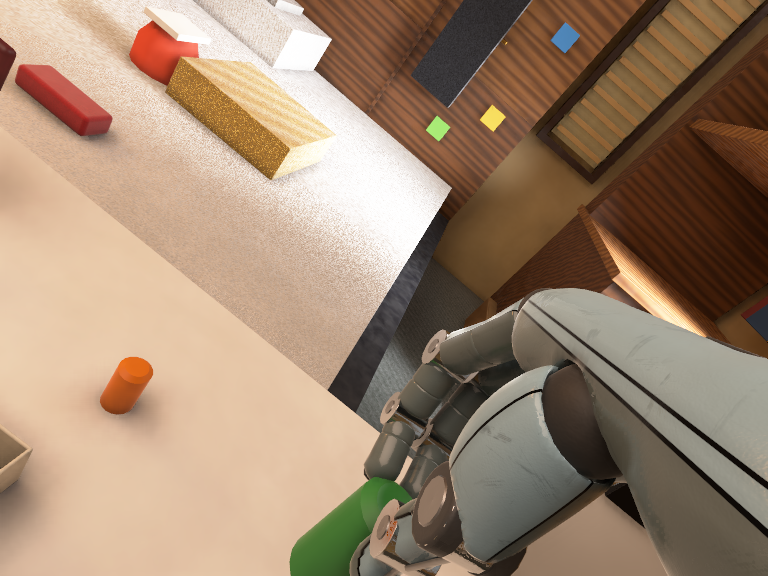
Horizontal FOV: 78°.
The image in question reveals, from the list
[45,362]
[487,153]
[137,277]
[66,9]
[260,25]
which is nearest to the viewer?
[45,362]

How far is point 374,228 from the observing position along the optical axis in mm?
1647

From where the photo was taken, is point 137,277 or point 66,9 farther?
point 66,9

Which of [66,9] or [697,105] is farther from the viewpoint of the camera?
[697,105]

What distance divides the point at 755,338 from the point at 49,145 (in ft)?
9.502

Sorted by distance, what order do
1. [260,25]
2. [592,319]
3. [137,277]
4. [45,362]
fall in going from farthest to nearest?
1. [260,25]
2. [137,277]
3. [45,362]
4. [592,319]

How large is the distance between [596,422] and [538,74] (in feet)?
9.074

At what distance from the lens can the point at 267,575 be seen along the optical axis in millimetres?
423

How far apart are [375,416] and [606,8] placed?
7.309 ft

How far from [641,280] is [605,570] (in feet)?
4.847

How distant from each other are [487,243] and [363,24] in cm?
150.9

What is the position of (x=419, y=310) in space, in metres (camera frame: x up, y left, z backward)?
(-0.124, -0.196, -2.607)

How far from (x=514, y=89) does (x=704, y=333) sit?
1523mm

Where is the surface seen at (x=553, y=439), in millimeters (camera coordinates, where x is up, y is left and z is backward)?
(-32, -36, -100)

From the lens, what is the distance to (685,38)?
243.1 centimetres

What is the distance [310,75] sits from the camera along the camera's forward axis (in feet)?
8.430

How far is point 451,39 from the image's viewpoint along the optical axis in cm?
238.3

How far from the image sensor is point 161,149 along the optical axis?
1169 millimetres

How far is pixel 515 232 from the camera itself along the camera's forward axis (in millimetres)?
3074

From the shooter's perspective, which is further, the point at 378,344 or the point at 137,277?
the point at 378,344

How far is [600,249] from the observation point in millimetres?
1996

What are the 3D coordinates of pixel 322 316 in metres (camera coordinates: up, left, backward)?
(-0.066, 0.143, -1.098)

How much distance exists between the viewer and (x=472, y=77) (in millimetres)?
2491
